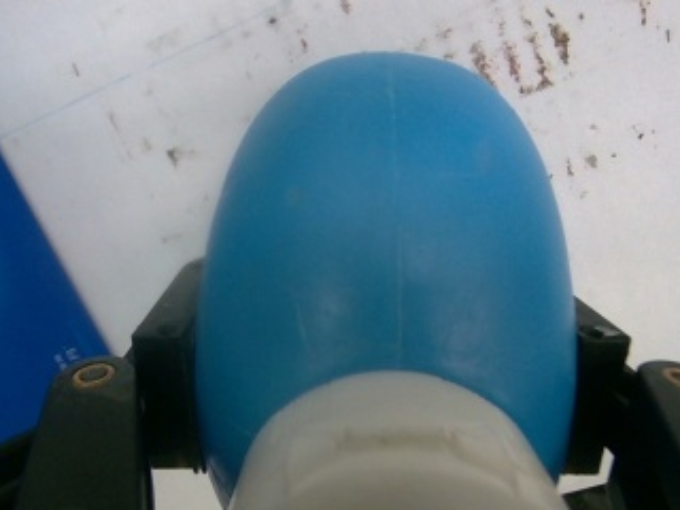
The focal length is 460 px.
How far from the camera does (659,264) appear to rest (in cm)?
23.6

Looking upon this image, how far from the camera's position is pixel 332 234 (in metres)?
0.07

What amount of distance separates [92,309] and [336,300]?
0.712 feet

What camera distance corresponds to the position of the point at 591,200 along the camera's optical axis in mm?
226

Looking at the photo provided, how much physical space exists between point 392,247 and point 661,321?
0.780 feet

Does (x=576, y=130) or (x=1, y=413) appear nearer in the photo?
(x=1, y=413)

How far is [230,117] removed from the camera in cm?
21.2

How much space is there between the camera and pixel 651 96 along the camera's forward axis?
21.3 cm

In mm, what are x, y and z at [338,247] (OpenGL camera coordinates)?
(0, 1, -70)

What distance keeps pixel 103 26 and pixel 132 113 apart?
0.128ft

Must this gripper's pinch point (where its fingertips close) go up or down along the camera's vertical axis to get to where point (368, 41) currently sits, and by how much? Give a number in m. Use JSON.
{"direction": "up", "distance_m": 0.102}

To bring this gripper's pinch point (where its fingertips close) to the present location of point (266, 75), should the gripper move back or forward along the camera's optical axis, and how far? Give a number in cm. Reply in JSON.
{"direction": "forward", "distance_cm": 9.3}

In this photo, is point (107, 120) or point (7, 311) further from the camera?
point (107, 120)

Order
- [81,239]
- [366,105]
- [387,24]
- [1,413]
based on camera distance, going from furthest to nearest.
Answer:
[81,239] > [387,24] > [1,413] > [366,105]

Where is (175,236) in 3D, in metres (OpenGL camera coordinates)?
(-0.084, 0.009, -0.228)

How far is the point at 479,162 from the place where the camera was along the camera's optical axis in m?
0.08

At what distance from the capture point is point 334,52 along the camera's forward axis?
0.20 meters

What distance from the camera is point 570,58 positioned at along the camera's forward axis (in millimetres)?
208

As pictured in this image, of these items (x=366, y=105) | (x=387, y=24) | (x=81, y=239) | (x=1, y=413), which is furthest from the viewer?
(x=81, y=239)

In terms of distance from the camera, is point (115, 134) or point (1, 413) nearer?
point (1, 413)

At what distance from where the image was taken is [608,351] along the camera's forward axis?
7.9 cm

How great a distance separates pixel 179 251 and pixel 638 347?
0.24 m

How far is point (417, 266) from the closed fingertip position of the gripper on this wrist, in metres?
0.05

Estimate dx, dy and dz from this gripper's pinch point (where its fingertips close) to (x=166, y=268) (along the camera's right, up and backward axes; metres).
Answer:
(-0.092, 0.000, -0.119)

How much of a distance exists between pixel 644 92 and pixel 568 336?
18.7cm

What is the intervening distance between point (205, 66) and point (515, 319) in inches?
7.33

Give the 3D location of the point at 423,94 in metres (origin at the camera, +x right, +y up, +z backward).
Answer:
(0.014, 0.028, -0.081)
